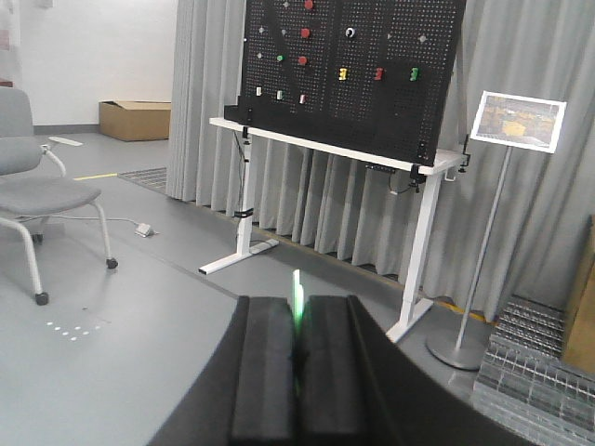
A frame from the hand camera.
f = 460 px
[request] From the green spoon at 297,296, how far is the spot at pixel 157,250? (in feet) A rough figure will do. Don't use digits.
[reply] Nine feet.
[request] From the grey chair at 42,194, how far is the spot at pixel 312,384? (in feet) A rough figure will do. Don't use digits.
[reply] Eight feet.
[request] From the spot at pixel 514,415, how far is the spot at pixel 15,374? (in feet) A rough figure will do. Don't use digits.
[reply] Six feet.
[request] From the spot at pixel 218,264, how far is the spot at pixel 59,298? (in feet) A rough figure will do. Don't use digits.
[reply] Three feet.
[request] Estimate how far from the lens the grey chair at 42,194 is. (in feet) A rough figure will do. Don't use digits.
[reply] Seven feet.
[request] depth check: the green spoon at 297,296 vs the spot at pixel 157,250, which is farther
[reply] The spot at pixel 157,250.
